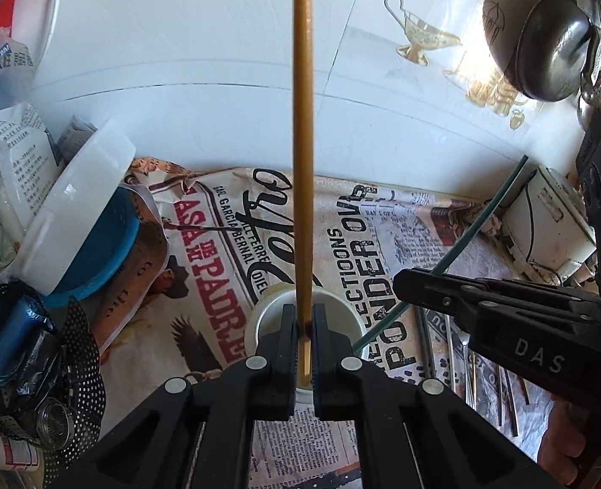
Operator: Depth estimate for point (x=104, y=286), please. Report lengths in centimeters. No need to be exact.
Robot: Roughly 22 cm.
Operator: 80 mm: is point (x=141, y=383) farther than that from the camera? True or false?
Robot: true
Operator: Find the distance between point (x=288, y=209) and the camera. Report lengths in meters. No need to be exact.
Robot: Somewhere near 0.38 m.
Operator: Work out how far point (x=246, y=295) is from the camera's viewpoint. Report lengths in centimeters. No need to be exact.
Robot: Looks like 28 cm.
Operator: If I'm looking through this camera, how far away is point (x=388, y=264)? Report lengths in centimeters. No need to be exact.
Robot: It's about 36 cm away.
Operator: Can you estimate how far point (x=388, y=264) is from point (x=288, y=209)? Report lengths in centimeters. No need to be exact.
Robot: Estimated: 16 cm.
